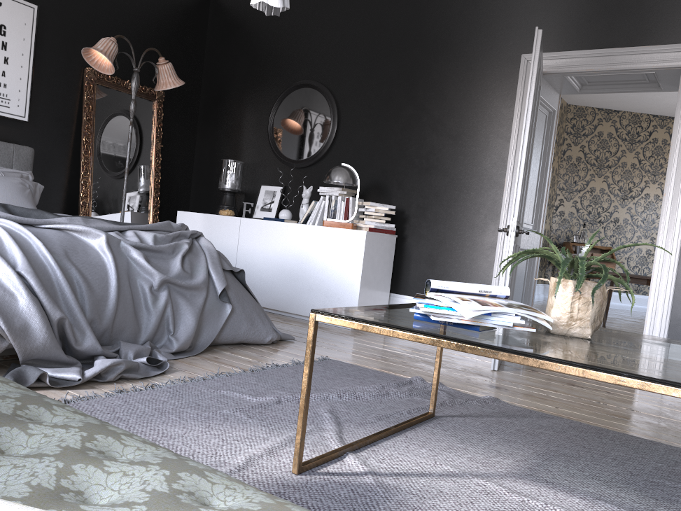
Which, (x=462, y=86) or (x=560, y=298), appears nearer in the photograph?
(x=560, y=298)

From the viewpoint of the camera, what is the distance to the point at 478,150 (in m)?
5.55

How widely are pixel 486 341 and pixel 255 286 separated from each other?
4463 mm

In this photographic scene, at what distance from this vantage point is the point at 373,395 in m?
3.18

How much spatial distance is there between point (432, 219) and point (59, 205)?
3.65m

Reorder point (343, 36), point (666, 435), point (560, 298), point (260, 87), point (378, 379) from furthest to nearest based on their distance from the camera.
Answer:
1. point (260, 87)
2. point (343, 36)
3. point (378, 379)
4. point (666, 435)
5. point (560, 298)

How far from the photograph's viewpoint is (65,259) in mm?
3242

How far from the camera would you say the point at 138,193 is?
6740mm

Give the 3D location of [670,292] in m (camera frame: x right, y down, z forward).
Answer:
(2.47, 0.28, 4.66)

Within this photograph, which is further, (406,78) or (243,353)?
(406,78)

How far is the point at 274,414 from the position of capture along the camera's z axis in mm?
2709

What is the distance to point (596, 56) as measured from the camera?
16.5 ft

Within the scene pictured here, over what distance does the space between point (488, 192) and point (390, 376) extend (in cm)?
239

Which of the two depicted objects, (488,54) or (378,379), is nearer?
(378,379)

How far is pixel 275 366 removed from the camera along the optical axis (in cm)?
365

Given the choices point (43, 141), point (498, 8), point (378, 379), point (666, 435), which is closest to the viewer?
point (666, 435)

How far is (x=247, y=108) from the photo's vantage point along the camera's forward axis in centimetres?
708

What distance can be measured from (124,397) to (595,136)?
11777 millimetres

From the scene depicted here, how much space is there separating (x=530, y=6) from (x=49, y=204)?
15.7 ft

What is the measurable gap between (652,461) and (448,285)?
1384 millimetres

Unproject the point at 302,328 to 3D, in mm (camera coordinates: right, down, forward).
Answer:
(-320, 620, 5243)

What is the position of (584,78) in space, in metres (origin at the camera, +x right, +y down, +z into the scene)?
(2.08, -1.52, 5.37)

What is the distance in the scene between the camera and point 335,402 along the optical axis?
9.92 feet
